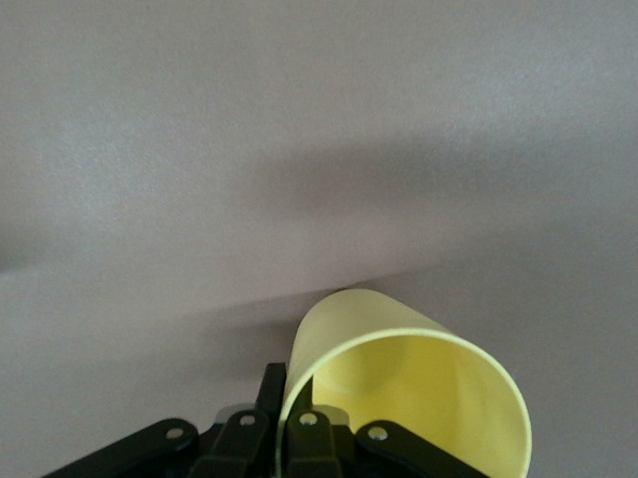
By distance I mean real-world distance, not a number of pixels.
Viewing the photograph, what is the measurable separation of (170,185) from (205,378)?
0.309 ft

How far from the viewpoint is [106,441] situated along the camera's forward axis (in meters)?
0.203

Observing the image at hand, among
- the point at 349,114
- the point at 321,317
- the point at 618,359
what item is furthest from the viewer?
the point at 618,359

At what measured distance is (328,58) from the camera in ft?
0.602

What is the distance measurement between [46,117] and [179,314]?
0.341ft

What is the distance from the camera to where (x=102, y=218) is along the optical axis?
0.614ft

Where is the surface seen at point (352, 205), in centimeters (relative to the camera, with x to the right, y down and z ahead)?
(1.5, -1.5, 19.4)

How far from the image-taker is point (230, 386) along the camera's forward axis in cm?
20.4

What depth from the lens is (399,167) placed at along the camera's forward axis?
0.193 metres

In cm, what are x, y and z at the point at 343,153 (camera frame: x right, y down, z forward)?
(1.1, -3.9, 19.0)

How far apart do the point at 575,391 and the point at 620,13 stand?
0.183m

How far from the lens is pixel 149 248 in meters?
0.191

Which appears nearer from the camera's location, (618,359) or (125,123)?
(125,123)

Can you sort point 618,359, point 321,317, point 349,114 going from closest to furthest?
point 321,317 → point 349,114 → point 618,359

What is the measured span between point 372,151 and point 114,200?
0.118 m

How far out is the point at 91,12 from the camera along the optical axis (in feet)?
0.571

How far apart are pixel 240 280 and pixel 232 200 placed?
37 mm

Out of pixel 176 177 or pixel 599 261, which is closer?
pixel 176 177

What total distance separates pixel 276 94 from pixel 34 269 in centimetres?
13.6

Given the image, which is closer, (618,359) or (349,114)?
(349,114)

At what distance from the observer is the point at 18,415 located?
0.198 meters

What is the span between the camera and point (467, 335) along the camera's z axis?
20.8 cm

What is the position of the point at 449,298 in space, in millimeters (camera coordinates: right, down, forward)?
(64, 29, 205)
